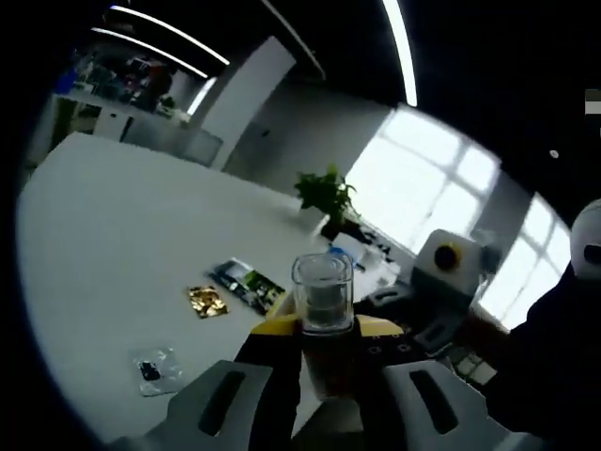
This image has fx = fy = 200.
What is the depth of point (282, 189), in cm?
284.5
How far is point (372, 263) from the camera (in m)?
1.174
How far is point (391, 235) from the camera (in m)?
2.327
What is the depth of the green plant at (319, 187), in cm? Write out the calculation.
Real size ~ 32.3 cm
Endpoints: (299, 179), (351, 201)
Size in pixels = sqrt((351 - 299)**2 + (201 - 179)**2) = 56 px
Depth = focal length * real size / size in pixels = 200 * 32.3 / 56 = 115.4 cm
